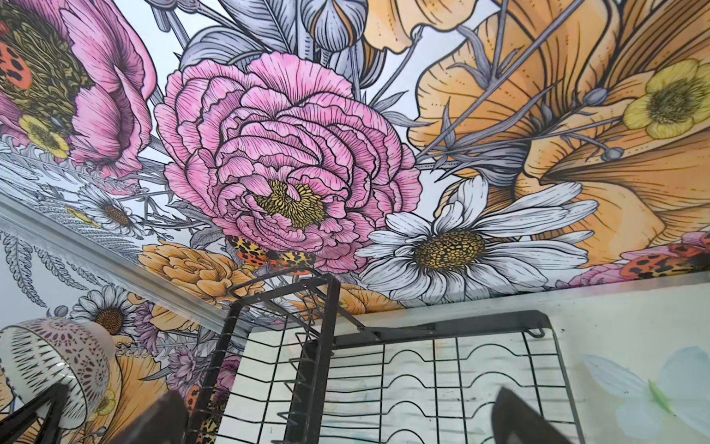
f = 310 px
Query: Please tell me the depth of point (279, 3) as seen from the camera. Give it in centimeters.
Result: 24.3
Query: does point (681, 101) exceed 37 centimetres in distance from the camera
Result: no
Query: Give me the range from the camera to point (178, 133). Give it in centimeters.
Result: 35.8
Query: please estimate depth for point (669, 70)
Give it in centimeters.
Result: 24.2
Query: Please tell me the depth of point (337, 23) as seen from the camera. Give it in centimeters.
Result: 24.9
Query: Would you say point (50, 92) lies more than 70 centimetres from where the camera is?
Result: no
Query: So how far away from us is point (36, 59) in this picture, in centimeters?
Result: 30.9
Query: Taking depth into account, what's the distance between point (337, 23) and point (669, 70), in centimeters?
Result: 24.5
